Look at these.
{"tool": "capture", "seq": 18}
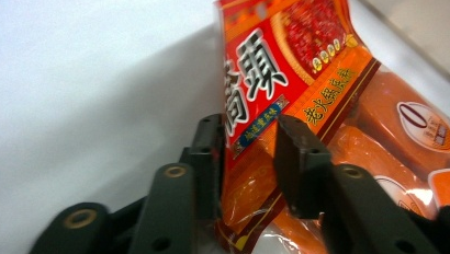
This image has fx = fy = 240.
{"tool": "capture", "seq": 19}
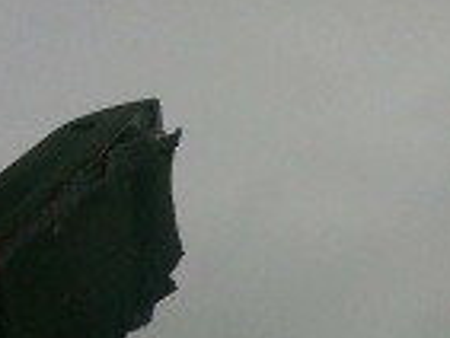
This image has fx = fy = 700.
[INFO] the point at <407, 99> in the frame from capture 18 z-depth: 14.1 centimeters
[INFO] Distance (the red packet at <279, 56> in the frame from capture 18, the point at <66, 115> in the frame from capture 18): 10.6 centimeters
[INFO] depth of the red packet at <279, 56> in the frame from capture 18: 13.1 centimeters
